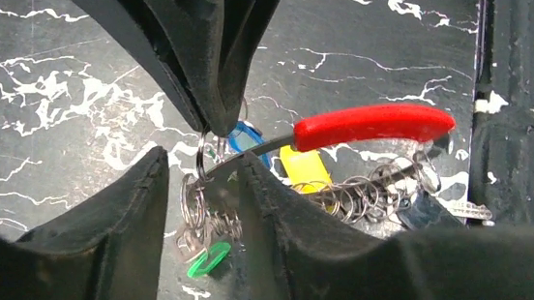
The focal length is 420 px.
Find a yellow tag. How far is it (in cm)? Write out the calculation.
Position in the image: (302, 164)
Opposite edges: (287, 175), (321, 159)
Span in the image = √((321 − 287)² + (175 − 159)²) = 38 px
Actual span ≈ 2.2 cm
Depth = focal length × actual span ÷ span in the image = 420 × 2.2 ÷ 38 = 24.3 cm
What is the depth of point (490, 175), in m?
0.232
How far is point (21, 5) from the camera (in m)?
0.338
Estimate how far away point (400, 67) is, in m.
0.264
